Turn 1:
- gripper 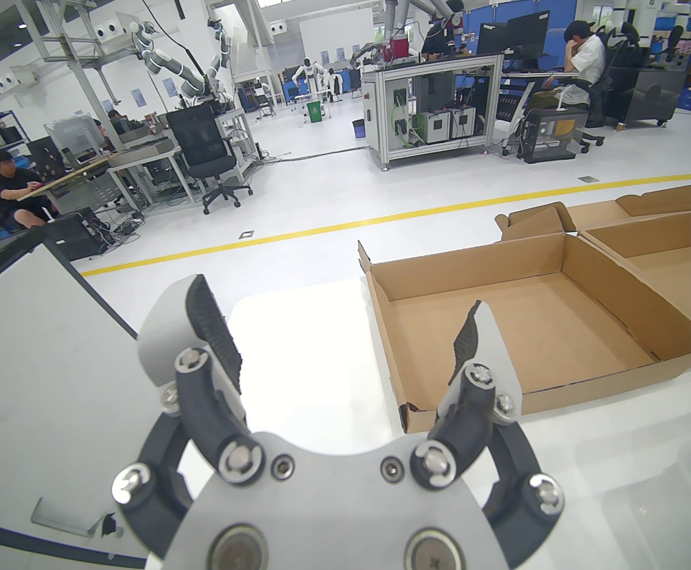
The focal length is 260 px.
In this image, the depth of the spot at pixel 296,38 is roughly 517 cm.
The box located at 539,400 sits 23 cm from the camera.
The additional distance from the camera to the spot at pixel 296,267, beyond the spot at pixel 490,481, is 159 cm.
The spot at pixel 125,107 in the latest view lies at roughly 358 cm from the camera.
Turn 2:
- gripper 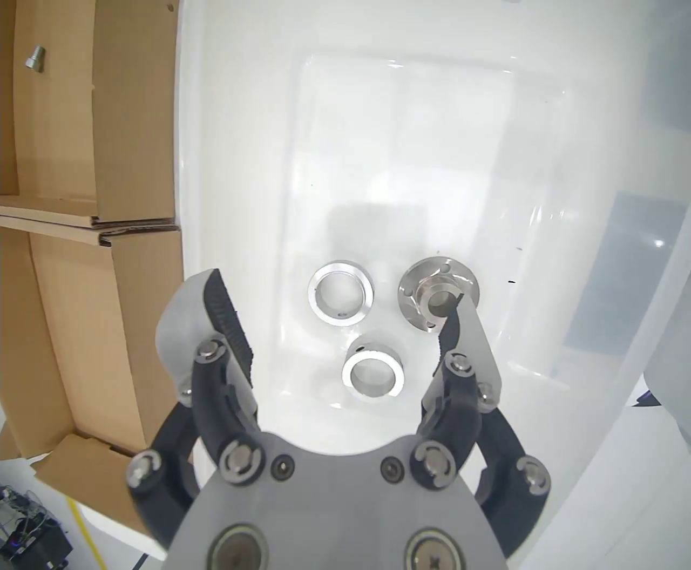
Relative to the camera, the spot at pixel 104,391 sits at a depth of 29 cm.
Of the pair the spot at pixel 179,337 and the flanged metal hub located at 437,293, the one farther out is the flanged metal hub located at 437,293.
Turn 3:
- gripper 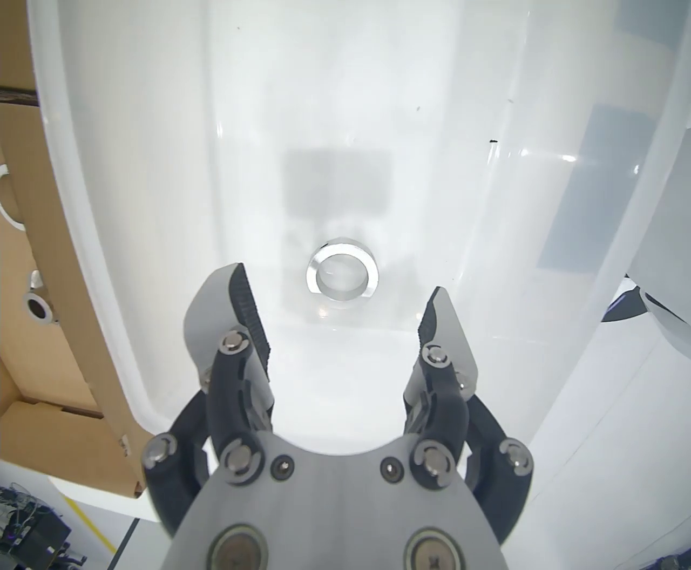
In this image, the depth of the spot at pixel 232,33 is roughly 13 cm.
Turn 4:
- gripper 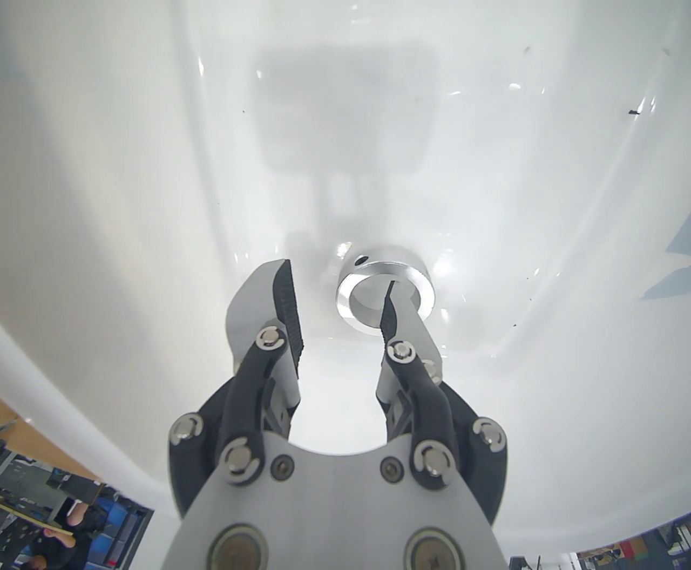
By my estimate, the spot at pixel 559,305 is 14 cm from the camera.
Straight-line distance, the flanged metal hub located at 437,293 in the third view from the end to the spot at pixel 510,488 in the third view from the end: 12 cm.
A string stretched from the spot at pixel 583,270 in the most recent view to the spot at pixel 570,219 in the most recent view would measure 3 cm.
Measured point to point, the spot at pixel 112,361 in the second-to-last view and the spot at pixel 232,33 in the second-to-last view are 23 cm apart.
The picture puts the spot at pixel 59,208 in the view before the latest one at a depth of 14 cm.
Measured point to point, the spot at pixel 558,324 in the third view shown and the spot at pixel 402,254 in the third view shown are 15 cm apart.
